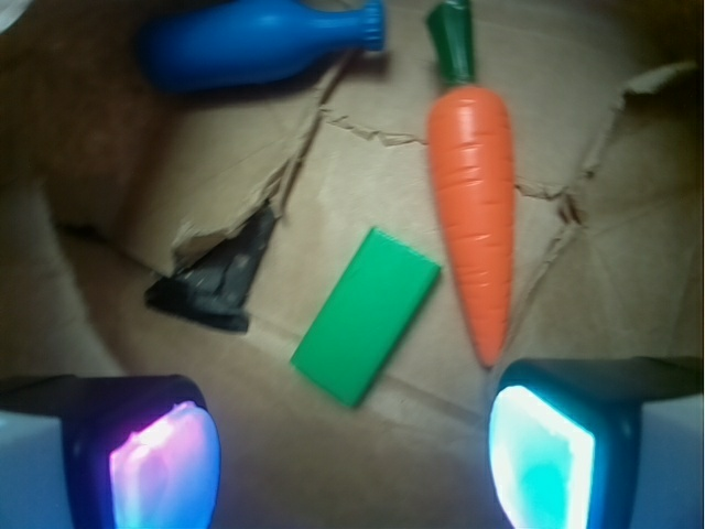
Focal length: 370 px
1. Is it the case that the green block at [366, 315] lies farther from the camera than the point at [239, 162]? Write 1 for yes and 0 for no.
0
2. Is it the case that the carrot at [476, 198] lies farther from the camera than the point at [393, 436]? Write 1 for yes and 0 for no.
0
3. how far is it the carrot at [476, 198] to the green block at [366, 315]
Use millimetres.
Roughly 53 millimetres in a straight line.
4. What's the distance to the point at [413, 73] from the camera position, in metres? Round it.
It's roughly 0.15 metres from the lens.
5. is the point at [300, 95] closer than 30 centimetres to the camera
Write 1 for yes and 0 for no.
1
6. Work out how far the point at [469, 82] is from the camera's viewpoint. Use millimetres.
It's roughly 121 millimetres from the lens.
